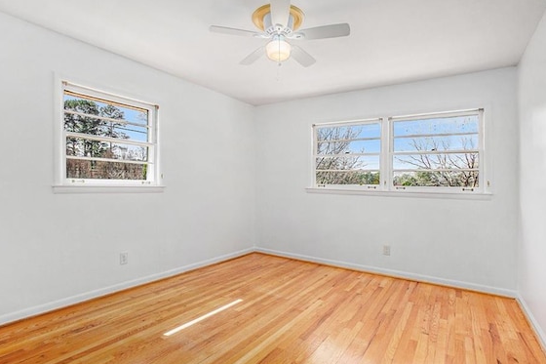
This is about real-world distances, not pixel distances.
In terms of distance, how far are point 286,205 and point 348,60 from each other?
2.43 m

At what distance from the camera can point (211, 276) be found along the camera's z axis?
382 centimetres

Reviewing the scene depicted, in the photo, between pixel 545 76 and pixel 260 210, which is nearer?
pixel 545 76

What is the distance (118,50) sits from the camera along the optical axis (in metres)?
3.09

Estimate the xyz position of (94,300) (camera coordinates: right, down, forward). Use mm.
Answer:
(-1744, 1149, 2968)

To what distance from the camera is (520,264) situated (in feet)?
10.8

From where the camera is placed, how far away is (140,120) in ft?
11.7

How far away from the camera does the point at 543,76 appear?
2.42 metres

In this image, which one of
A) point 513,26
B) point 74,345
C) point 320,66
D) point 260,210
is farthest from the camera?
point 260,210

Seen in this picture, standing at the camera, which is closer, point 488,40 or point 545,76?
point 545,76

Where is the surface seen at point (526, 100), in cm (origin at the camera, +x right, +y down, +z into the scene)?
(233, -76, 298)

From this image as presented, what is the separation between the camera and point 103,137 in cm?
316

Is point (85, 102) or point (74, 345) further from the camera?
point (85, 102)

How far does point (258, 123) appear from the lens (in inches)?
208

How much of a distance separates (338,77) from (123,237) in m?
3.09

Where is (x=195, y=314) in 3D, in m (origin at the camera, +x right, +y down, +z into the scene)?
(-0.69, 1.17, 2.72)

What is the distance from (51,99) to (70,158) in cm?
55

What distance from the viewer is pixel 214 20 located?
2.49 meters

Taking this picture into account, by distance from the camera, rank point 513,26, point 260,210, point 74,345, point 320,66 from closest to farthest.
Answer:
point 74,345 < point 513,26 < point 320,66 < point 260,210

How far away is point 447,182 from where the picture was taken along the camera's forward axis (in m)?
3.83

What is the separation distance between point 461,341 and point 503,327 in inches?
22.1

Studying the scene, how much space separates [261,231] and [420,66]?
3276mm

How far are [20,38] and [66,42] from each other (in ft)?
1.18
